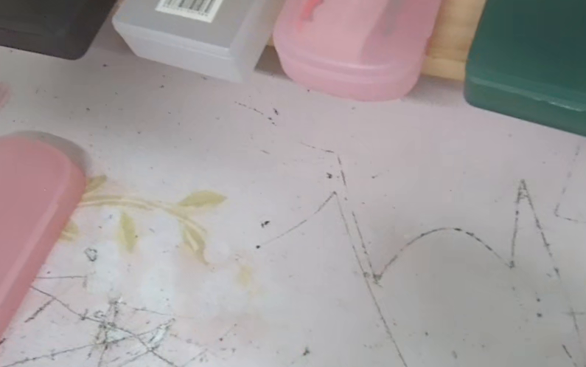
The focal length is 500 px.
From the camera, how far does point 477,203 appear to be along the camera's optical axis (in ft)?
0.897

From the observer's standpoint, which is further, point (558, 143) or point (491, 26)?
point (558, 143)

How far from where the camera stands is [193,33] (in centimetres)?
24.2

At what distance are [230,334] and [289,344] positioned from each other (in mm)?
33

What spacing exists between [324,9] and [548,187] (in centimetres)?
15.5

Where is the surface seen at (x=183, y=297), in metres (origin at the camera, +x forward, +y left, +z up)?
(0.284, 0.060, -0.059)

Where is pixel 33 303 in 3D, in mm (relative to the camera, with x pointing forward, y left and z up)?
(300, 147, -64)

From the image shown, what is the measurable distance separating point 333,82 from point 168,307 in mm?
148

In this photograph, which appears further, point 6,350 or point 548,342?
point 6,350

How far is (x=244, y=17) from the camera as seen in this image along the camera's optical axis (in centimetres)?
24.1

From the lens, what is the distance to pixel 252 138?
0.323 meters

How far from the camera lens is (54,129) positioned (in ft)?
1.171

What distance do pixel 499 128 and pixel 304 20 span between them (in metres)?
0.136

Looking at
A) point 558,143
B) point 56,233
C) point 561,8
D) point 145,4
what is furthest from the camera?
point 56,233

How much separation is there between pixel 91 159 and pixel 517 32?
26.8 cm

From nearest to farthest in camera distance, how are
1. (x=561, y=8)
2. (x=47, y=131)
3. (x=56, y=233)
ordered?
(x=561, y=8)
(x=56, y=233)
(x=47, y=131)

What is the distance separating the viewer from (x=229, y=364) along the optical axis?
26.2cm

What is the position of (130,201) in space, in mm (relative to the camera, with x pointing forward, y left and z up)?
(319, 99, -11)

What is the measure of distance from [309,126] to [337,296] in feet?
0.346

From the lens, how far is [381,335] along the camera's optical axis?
25.3 centimetres

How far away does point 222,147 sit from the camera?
324mm

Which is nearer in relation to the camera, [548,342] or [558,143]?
[548,342]

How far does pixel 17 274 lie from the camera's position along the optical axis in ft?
0.964
